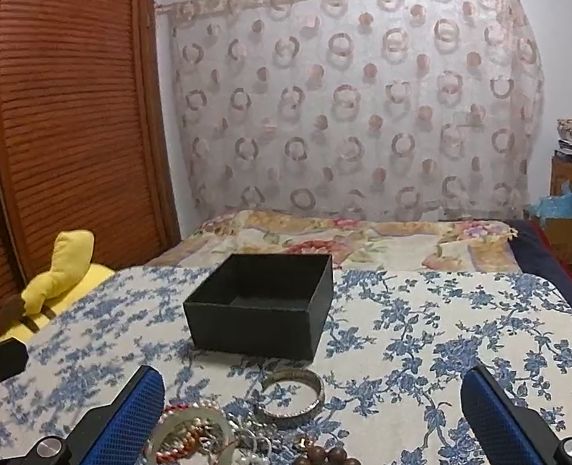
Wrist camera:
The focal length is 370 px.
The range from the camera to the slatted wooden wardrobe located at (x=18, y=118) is 2.6 feet.
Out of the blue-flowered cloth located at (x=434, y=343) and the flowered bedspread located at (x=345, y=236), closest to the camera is the blue-flowered cloth.
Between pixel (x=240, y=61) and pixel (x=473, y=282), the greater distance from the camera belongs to pixel (x=240, y=61).
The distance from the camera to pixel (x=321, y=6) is 6.3 feet.
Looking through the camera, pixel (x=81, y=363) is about 1.2 feet away.
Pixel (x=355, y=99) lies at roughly 6.7 feet from the camera.
